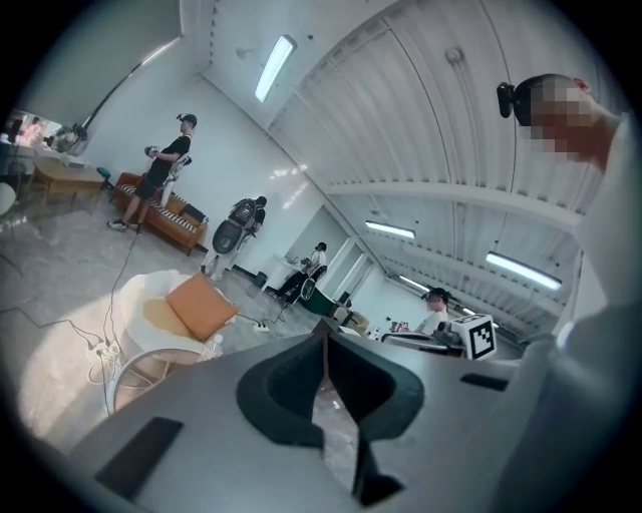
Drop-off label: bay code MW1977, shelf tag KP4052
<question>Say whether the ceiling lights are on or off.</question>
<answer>On</answer>
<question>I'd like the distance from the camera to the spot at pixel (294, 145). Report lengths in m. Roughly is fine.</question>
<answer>2.8 meters</answer>
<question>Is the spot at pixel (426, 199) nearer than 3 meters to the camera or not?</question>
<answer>Yes</answer>
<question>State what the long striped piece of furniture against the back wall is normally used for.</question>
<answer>Sitting on</answer>
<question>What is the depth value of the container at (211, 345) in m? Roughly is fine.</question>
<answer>0.5 meters</answer>
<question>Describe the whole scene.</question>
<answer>A wide fisheye view shows a bright indoor space with white walls, a ribbed white ceiling and a shiny grey floor. Several people in caps or headgear are standing or working around the room, among chairs, a sofa and tables. Dark gripper jaws fill the foreground, and a person with a blurred face is close by on the right.</answer>
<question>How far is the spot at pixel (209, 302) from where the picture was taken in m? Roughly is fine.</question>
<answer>1.0 meters</answer>
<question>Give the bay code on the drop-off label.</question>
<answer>MW1977</answer>
